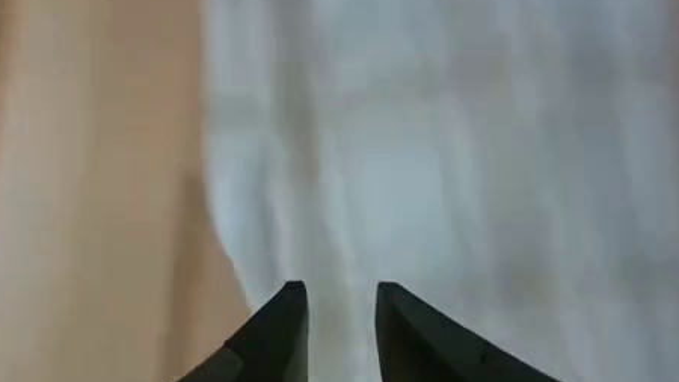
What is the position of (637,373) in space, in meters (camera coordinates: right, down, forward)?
(0.121, 0.074, 0.203)

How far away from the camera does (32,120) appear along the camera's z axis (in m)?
0.224

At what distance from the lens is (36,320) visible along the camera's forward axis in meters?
0.210

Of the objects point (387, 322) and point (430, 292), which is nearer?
point (387, 322)

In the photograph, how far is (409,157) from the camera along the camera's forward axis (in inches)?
8.59

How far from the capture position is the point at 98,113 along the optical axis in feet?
0.734

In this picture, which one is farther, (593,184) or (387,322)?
(593,184)

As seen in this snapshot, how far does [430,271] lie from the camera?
0.691 feet

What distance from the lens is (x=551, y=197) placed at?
0.703ft

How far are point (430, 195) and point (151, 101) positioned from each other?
0.135 m

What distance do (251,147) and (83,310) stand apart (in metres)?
0.107

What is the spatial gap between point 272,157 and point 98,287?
0.325 ft

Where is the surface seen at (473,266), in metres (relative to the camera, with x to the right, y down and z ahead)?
(0.056, 0.032, 0.211)

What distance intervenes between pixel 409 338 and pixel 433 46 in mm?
172

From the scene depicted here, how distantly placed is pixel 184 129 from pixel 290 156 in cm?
5.1

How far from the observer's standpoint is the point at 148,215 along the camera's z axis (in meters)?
0.216

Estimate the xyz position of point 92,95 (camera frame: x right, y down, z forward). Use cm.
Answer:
(-11.7, -4.5, 22.5)

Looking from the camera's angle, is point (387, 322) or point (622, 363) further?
point (622, 363)

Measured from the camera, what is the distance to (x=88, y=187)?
21.9cm

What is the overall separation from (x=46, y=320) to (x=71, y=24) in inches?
5.59

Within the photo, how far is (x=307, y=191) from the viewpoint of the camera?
8.54 inches
